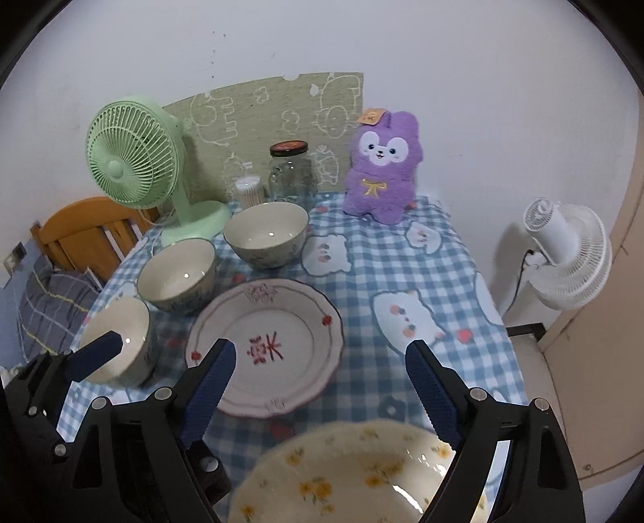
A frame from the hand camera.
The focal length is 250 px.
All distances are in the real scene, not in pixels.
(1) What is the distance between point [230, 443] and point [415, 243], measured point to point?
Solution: Looks like 0.381m.
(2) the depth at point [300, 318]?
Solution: Depth: 0.294m.
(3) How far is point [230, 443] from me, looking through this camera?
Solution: Close to 0.194m.
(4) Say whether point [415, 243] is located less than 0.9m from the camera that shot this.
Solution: Yes.
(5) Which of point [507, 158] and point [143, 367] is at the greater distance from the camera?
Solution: Point [507, 158], I'd say.
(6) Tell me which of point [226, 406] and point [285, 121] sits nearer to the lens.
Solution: Point [226, 406].
